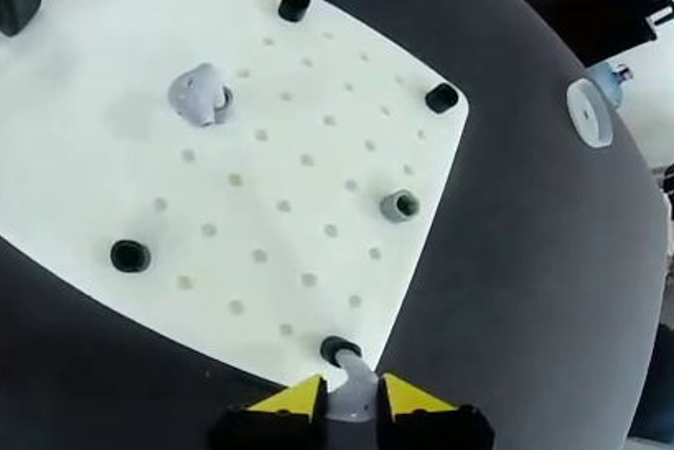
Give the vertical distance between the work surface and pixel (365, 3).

It's 0.0cm up.

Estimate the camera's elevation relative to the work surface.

It's 12.9cm up.

